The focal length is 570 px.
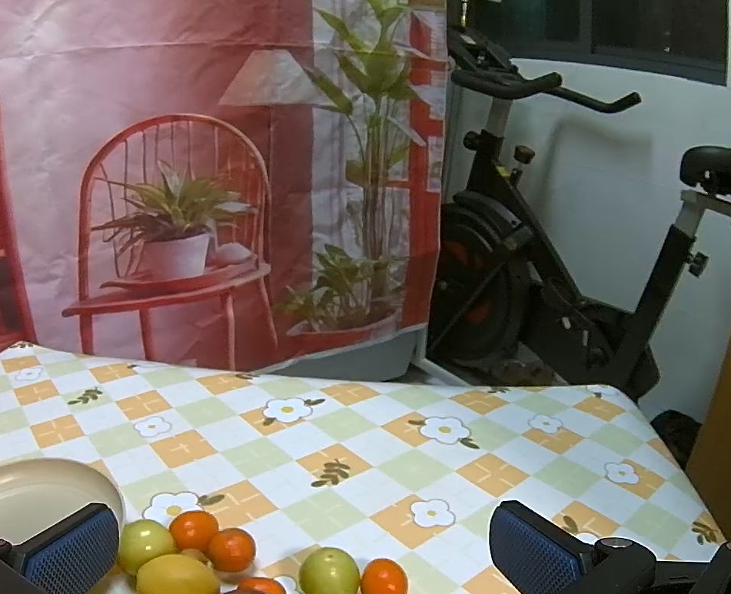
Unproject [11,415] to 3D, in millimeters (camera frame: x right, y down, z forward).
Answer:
(-432, 136, 595)

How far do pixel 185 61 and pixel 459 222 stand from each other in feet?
2.842

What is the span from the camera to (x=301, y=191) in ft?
4.163

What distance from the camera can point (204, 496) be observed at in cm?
49.6

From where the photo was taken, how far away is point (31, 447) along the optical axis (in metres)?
0.537

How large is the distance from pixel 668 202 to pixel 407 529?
1.274 m

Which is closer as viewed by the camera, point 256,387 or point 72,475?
point 72,475

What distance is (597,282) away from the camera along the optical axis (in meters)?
1.593

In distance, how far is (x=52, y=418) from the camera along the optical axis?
598 mm

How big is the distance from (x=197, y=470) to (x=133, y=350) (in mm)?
668

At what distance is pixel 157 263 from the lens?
43.20 inches

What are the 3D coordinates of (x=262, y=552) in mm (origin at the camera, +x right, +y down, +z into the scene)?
(-83, 210, 435)

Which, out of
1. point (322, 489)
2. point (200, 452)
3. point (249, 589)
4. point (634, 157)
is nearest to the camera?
point (249, 589)

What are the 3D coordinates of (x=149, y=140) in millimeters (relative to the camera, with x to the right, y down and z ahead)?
(-402, -309, 1014)

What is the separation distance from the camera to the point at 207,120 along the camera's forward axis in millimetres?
1075

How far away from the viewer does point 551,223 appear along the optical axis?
66.82 inches

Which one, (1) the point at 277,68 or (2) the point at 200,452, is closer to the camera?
(2) the point at 200,452

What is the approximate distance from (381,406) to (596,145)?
3.993 feet

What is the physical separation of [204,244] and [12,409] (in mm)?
608

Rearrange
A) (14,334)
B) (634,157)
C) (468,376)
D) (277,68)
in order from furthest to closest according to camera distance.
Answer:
(468,376) > (634,157) > (277,68) > (14,334)

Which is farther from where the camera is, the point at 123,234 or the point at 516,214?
the point at 516,214

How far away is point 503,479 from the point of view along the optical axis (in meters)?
0.540

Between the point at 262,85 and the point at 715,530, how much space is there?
109.1 centimetres
